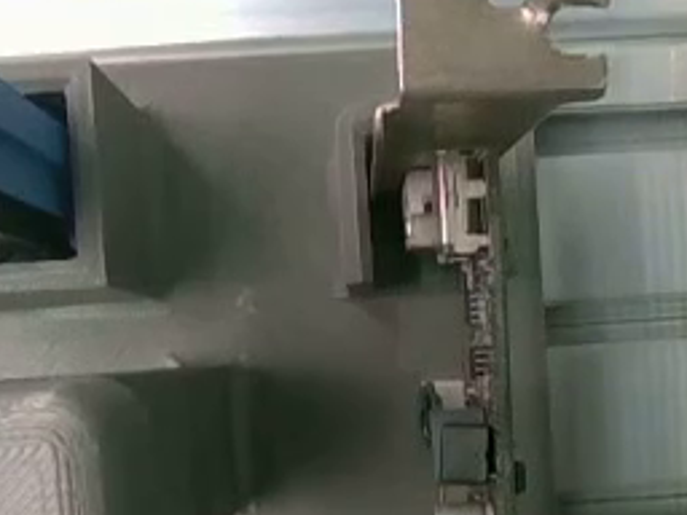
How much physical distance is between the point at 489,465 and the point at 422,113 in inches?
2.21

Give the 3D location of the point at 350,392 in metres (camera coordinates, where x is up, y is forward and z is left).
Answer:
(-0.028, 0.217, -0.002)

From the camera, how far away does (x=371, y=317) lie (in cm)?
21.8

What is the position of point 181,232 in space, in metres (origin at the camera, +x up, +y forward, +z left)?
(0.005, 0.221, 0.033)

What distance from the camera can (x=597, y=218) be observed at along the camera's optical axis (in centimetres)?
22.3

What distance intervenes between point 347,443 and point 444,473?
2.85 inches

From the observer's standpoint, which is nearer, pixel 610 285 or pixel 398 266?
pixel 398 266

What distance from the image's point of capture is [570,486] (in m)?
0.22

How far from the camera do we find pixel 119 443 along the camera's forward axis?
8.3 centimetres

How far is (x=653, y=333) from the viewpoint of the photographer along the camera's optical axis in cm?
22.0

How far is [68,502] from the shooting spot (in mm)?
76

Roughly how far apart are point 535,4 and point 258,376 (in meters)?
0.13

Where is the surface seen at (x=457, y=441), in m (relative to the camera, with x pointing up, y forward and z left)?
(-0.026, 0.144, -0.016)

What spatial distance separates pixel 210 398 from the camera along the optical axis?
0.19 meters

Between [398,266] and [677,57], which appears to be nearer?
[398,266]

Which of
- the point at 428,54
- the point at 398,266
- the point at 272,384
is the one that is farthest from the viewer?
the point at 272,384

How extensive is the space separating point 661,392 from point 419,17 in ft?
0.47

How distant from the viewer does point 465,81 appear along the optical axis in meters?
0.10

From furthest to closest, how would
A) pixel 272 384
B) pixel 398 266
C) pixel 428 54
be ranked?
pixel 272 384 → pixel 398 266 → pixel 428 54

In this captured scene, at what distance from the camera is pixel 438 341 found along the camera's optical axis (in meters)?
0.22

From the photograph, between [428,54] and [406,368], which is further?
[406,368]

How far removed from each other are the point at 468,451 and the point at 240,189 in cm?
9.6

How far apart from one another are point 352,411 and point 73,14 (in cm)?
10.0
